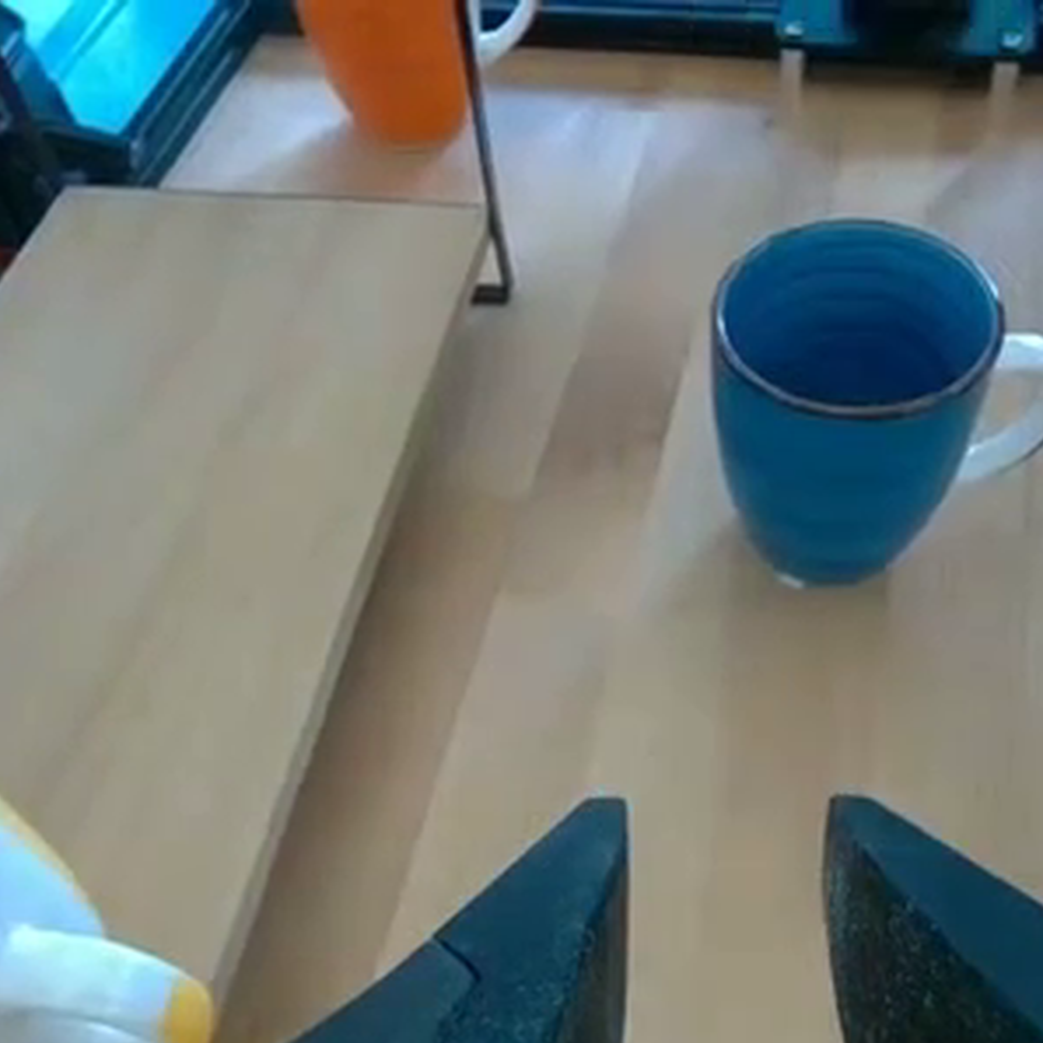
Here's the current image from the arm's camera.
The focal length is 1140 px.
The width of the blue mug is 99 mm.
